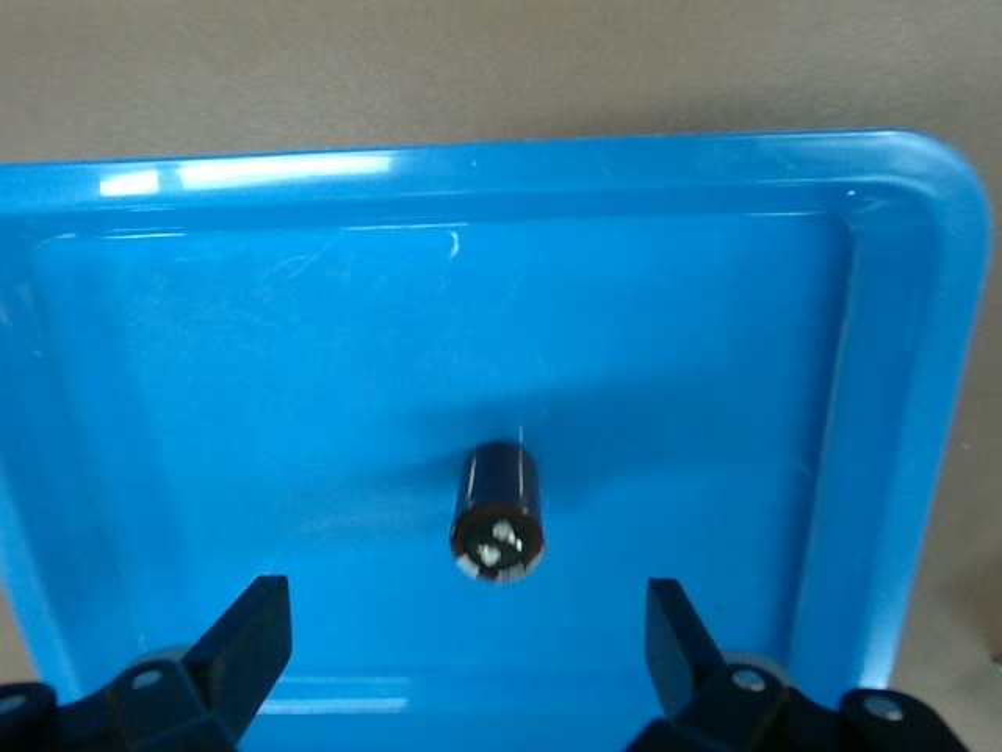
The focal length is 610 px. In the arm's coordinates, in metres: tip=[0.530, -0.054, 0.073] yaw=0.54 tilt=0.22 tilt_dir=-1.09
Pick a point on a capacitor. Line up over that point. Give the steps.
Capacitor: pixel (500, 533)
Spot straight below the gripper: (474, 549)
Offset right in the image ≈ 0.009 m
Offset up in the image ≈ 0.007 m
Image right, in the arm's axes = (cos(yaw), sin(yaw)) = (cos(0.54), sin(0.54)) = (0.858, 0.514)
Image up, in the arm's axes = (-sin(yaw), cos(yaw)) = (-0.514, 0.858)
Move = offset right * image right + offset up * image up = 0.009 * (0.858, 0.514) + 0.007 * (-0.514, 0.858) = (0.004, 0.011) m
Target = tip + move = (0.530, -0.054) + (0.004, 0.011) = (0.534, -0.043) m
Distance to move = sqrt(0.004^2 + 0.011^2) = 0.012 m
Lined up to begin with (within 0.02 m)? 0.012 < 0.02, so yes
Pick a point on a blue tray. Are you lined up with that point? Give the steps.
Blue tray: pixel (237, 312)
Spot straight below the gripper: (474, 549)
Offset right in the image ≈ -0.085 m
Offset up in the image ≈ 0.071 m
Image right, in the arm's axes = (cos(yaw), sin(yaw)) = (cos(0.54), sin(0.54)) = (0.858, 0.514)
Image up, in the arm's axes = (-sin(yaw), cos(yaw)) = (-0.514, 0.858)
Move = offset right * image right + offset up * image up = -0.085 * (0.858, 0.514) + 0.071 * (-0.514, 0.858) = (-0.109, 0.017) m
Target = tip + move = (0.530, -0.054) + (-0.109, 0.017) = (0.421, -0.037) m
Distance to move = sqrt((-0.109)^2 + 0.017^2) = 0.110 m
Lined up (within 0.02 m)? 0.110 >= 0.02, so no
